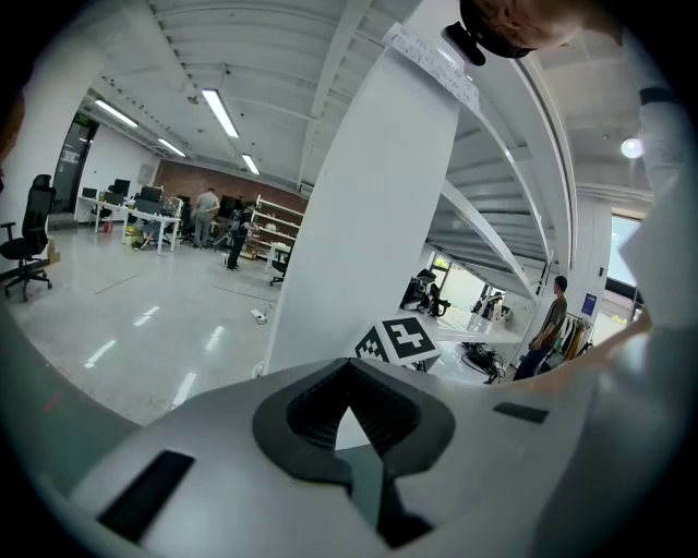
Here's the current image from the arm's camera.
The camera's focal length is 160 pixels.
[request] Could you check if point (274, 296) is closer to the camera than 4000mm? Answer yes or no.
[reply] yes
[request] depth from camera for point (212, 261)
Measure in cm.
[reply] 318.4cm
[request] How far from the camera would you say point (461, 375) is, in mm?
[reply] 981mm
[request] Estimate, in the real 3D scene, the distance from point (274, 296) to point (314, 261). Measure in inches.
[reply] 110.5in
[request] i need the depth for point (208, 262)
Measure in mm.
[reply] 3040mm
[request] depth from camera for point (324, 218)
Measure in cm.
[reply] 23.6cm
